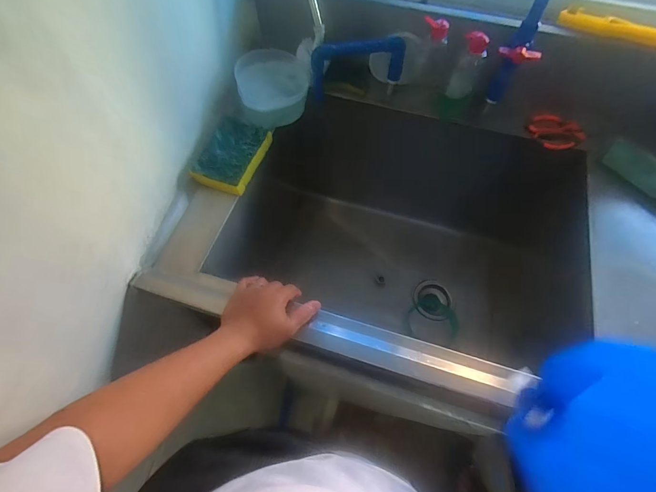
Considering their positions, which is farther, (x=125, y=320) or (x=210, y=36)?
(x=210, y=36)

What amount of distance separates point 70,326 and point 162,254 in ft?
0.52

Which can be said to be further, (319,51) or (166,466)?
(319,51)

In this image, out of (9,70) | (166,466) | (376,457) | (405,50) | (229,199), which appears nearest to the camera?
(9,70)

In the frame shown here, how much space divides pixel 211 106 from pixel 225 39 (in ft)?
0.45

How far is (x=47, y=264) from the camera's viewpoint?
364 mm

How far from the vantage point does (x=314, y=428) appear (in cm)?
114.4

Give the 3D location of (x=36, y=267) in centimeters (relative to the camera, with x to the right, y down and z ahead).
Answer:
(-29.8, 2.2, 34.7)

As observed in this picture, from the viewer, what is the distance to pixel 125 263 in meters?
0.50

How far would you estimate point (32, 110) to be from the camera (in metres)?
0.33

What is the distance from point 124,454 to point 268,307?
0.702 ft

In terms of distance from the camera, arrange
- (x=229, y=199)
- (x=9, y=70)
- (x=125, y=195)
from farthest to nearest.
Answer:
1. (x=229, y=199)
2. (x=125, y=195)
3. (x=9, y=70)

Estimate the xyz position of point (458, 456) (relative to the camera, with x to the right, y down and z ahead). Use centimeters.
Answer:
(43.7, 70.5, 113.9)

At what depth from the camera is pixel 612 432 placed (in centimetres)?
33.8

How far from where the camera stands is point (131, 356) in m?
0.55

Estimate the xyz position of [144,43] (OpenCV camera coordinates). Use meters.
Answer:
(-0.246, -0.271, 0.454)

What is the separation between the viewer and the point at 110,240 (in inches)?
18.19

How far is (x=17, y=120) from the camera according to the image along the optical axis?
30.8 centimetres

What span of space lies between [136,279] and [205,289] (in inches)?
4.11

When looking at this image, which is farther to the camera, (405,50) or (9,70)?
(405,50)

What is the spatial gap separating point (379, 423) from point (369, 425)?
0.04 meters

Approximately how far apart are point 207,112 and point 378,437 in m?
1.16

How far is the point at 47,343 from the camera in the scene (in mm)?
394
